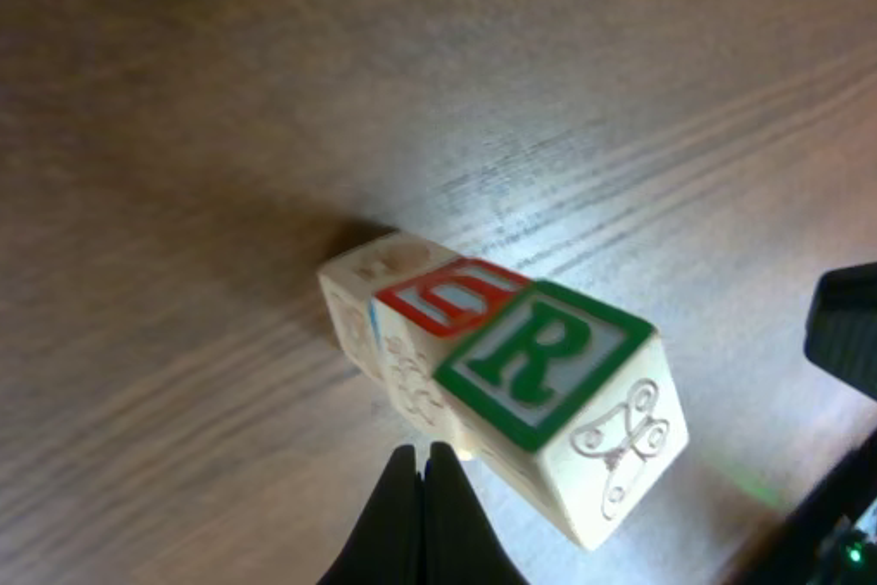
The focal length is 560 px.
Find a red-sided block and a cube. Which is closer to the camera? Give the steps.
Red-sided block: at (447, 299), depth ≈ 12.1 cm
Cube: at (558, 389), depth ≈ 9.0 cm
Comparison: 9.0 < 12.1
Answer: cube
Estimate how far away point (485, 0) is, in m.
0.159
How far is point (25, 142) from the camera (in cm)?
11.1
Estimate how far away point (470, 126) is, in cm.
16.8
